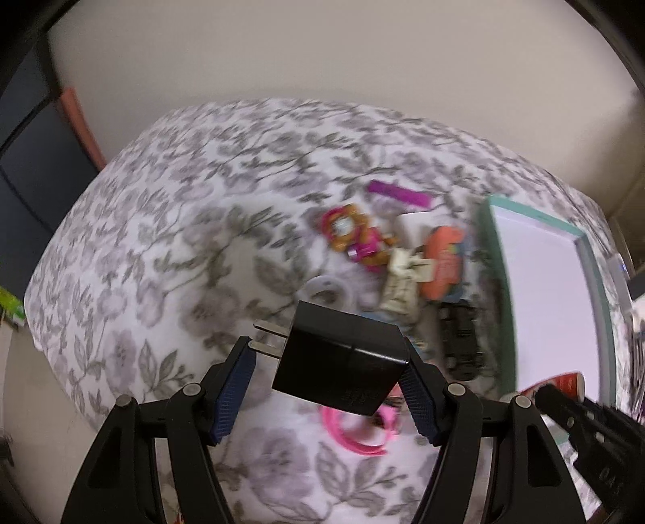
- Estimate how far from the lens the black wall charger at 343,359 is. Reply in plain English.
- The distance between the lens and the black wall charger at 343,359 is 0.093 m.
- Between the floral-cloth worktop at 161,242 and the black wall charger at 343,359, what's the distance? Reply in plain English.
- The segment joining the floral-cloth worktop at 161,242 and the black wall charger at 343,359 has a length of 0.288 m.
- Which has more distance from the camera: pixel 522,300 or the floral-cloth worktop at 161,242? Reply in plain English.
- Of the floral-cloth worktop at 161,242 and pixel 522,300, the one farther from the camera is the floral-cloth worktop at 161,242.
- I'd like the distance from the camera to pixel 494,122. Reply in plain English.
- The distance from the camera to pixel 494,122 is 0.334 m.
